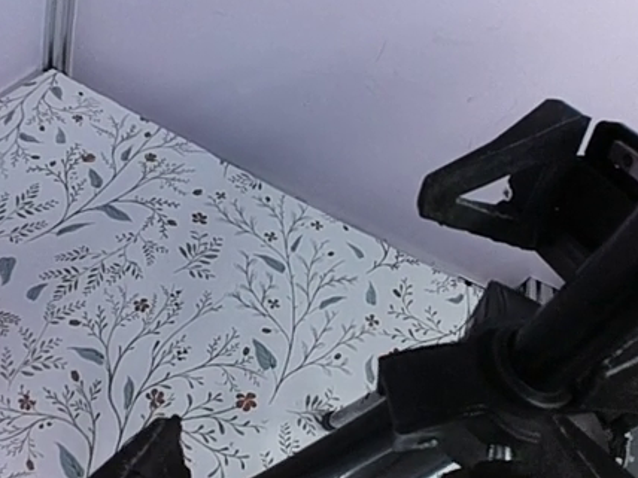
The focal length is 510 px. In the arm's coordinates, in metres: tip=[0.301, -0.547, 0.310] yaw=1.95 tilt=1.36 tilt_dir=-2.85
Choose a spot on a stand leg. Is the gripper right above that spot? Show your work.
Stand leg: at (365, 440)
Where the gripper would land: below the image
Error right in the image ≈ 0.012 m
Error up in the image ≈ 0.014 m
Image right, in the arm's axes = (cos(yaw), sin(yaw)) = (cos(1.95), sin(1.95)) = (-0.370, 0.929)
Image up, in the arm's axes = (-sin(yaw), cos(yaw)) = (-0.929, -0.370)
Move = error right × image right + error up × image up = 0.012 × (-0.370, 0.929) + 0.014 × (-0.929, -0.370) = (-0.017, 0.006) m
Target = tip + move = (0.301, -0.547) + (-0.017, 0.006) = (0.284, -0.541) m
Length of the move = √((-0.017)² + 0.006²) = 0.018 m
Lined up (within 0.02 m)? 0.018 < 0.02, so yes
